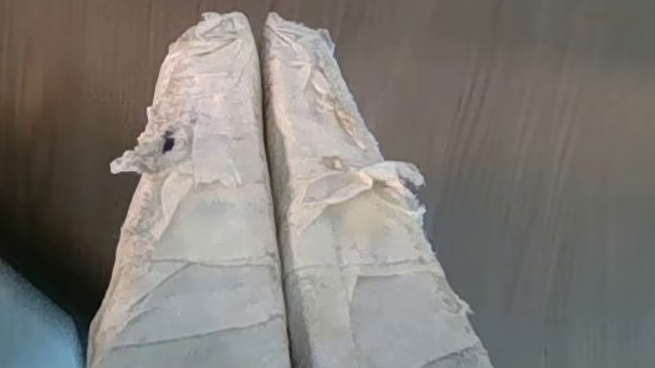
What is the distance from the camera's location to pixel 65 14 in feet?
2.501

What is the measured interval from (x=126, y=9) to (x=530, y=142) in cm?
43.0

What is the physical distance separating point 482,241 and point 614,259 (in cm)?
13.7

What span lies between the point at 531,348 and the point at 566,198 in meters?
0.164

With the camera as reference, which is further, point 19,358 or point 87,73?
point 87,73

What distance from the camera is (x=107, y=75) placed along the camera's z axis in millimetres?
783

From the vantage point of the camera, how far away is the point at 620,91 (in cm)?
85.3

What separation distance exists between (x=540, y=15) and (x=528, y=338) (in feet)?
1.104

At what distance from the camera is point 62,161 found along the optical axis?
0.800 metres

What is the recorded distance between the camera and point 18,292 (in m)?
0.580

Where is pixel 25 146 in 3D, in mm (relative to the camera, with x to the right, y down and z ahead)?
(-313, -37, 791)

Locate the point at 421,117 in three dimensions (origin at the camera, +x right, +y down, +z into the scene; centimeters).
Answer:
(9.1, -6.9, 83.4)

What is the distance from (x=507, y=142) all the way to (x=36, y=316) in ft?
1.632

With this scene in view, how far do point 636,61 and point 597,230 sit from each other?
0.176 m

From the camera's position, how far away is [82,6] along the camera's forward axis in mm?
763

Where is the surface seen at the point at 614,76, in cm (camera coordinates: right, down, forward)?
(28.1, -11.0, 84.9)

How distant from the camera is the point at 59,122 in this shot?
0.789 metres

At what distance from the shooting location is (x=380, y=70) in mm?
817

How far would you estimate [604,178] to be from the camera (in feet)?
2.866

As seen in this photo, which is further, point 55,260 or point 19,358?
point 55,260
